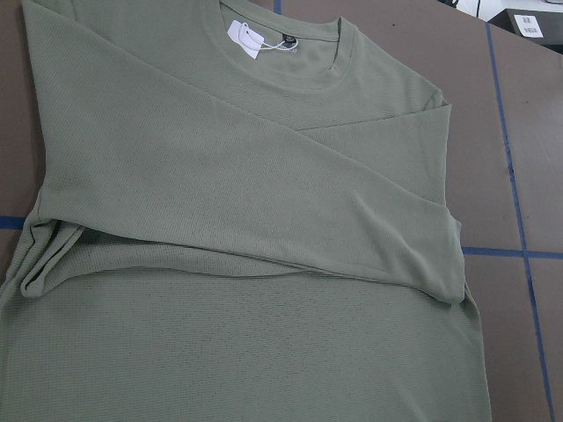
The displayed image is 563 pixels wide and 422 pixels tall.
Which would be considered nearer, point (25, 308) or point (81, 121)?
point (25, 308)

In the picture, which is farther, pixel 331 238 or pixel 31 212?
pixel 331 238

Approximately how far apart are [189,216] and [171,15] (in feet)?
0.714

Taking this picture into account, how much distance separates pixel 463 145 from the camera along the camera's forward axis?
596 millimetres

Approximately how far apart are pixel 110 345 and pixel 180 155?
18.0cm

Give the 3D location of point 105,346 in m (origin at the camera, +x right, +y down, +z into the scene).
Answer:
(-0.142, 0.108, 0.329)

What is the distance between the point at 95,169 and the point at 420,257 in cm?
36.6

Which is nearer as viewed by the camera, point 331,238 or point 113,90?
point 113,90

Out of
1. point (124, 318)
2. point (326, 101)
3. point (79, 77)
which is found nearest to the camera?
point (124, 318)

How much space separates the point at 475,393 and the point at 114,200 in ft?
1.520

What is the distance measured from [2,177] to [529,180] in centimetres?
69.8

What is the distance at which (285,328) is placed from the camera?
40.3 cm

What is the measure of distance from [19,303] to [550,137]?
80.1 cm

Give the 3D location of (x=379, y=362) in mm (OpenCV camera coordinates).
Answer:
(106, 162, 442)

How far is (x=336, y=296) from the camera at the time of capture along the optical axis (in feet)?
1.436

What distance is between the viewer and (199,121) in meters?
0.411

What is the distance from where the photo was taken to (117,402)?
324 mm

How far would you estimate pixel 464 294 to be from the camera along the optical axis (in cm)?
49.9

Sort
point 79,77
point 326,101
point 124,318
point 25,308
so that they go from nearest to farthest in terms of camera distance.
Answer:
1. point 25,308
2. point 124,318
3. point 79,77
4. point 326,101

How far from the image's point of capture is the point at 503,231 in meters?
0.591

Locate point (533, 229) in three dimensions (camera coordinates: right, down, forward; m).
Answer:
(0.385, 0.024, 0.625)

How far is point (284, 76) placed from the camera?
474 millimetres

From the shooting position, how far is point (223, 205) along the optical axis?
0.399 metres
